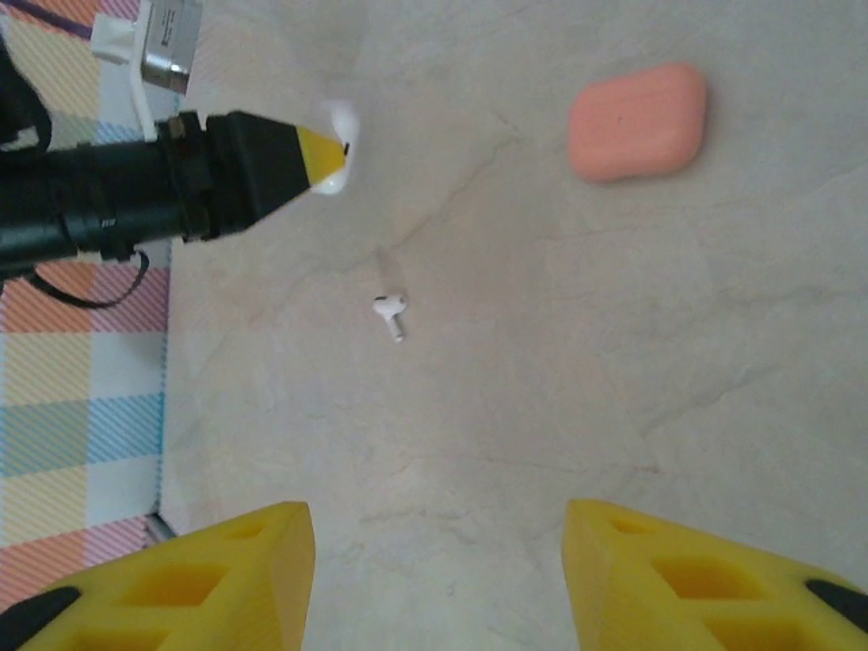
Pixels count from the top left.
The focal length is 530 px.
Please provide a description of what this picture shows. A pale, marble-patterned surface holds a small white earbud and a rounded salmon-pink case, while a black robotic arm with a yellow tip holds a white object at the left and two yellow gripper fingers appear at the bottom edge.
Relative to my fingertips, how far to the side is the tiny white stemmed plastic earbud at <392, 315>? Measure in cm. 2.6 centimetres to the left or so.
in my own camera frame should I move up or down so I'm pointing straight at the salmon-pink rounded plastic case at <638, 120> Up from the camera's view.
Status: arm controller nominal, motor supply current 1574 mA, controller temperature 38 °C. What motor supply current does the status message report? 1574 mA
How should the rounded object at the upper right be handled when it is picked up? It should be grasped gently by its opposite sides to avoid scratching it or letting it slip.
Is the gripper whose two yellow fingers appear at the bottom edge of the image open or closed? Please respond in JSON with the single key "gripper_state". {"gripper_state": "open"}
